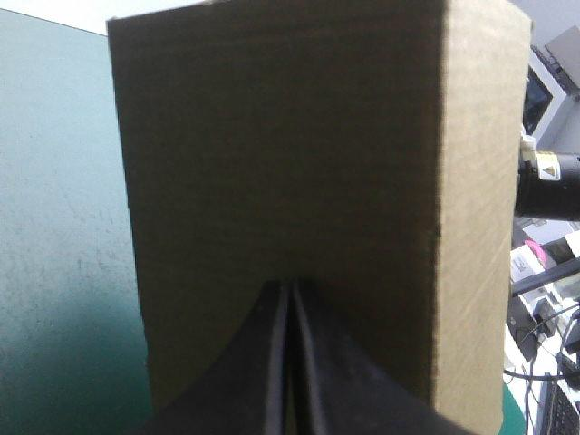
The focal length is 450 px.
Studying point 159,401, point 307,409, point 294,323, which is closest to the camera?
point 307,409

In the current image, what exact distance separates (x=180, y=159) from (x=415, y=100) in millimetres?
71

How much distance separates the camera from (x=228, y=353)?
81 millimetres

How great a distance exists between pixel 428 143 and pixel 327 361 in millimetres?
51

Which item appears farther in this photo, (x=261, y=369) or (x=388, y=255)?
(x=388, y=255)

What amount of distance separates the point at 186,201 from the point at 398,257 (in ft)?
0.22

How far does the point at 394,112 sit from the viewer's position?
10.0 centimetres

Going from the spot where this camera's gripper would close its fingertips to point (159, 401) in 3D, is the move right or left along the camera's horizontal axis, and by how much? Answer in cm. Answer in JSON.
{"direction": "left", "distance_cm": 4.8}

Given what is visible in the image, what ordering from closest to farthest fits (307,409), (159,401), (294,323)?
1. (307,409)
2. (294,323)
3. (159,401)

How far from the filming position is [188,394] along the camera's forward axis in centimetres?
6.8

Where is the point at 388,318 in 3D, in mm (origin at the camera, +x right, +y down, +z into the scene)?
(25, 31, 111)

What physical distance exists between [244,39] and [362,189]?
48 mm

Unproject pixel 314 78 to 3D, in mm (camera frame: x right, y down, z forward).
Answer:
(7, -28, 108)

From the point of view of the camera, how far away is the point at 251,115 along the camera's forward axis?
0.389 ft

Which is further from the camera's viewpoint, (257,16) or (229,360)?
(257,16)

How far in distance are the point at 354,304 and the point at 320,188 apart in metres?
0.03

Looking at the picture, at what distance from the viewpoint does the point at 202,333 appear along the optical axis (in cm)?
14.4

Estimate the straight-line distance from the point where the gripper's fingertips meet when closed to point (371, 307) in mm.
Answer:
21

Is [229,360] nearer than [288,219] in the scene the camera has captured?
Yes

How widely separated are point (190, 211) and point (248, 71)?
0.153ft

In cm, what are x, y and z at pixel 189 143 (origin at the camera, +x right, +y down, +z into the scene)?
(-2.8, -1.5, 13.1)

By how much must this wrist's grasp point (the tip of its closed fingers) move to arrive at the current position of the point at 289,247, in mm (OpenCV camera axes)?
(-1, -17, 1)

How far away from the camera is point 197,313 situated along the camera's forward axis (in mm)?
144

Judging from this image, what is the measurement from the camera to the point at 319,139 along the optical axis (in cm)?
11.0

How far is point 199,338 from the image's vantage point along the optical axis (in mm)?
146

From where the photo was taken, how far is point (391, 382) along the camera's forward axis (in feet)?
0.24
